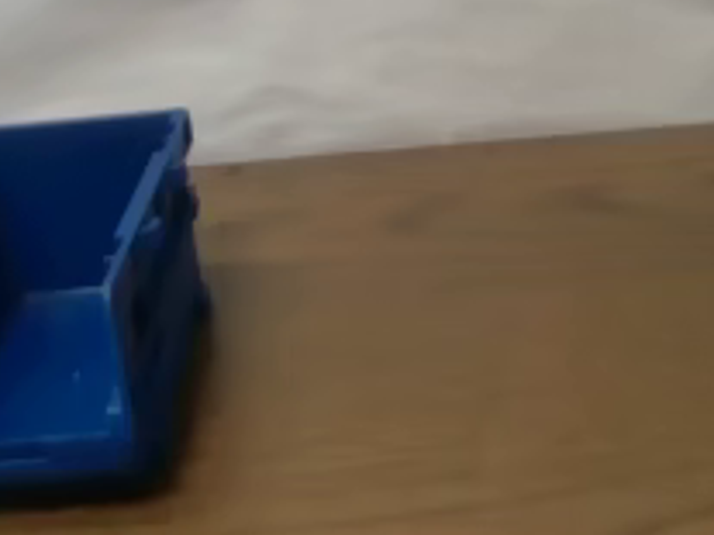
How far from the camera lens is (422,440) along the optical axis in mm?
401

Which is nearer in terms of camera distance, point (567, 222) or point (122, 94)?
point (567, 222)

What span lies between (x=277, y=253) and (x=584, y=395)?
0.178 m

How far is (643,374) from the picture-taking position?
1.379ft

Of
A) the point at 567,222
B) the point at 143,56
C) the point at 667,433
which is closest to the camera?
the point at 667,433

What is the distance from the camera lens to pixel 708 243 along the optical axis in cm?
50.3

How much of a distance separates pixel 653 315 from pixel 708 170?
14.3 cm

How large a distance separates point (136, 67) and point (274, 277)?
0.493 feet

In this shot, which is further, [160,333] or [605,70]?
[605,70]

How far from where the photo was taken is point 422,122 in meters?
0.606

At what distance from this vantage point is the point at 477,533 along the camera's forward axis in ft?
1.166

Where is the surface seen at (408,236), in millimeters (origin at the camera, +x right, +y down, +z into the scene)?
(26, -15, 538)

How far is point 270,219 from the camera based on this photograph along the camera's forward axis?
0.567m

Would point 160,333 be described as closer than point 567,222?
Yes

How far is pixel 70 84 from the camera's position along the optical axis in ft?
1.944

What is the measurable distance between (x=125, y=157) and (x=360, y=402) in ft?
0.484

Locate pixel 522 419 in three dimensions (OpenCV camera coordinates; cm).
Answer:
(6.1, 5.5, 40.5)

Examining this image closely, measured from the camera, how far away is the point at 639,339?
442 millimetres

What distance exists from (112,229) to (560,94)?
0.249 meters

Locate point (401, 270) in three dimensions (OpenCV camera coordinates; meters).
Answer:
(0.021, 0.002, 0.508)

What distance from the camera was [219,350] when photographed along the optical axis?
46.5cm

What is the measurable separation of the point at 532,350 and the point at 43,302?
0.708 feet

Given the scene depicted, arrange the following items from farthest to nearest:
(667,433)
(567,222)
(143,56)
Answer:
(143,56) → (567,222) → (667,433)
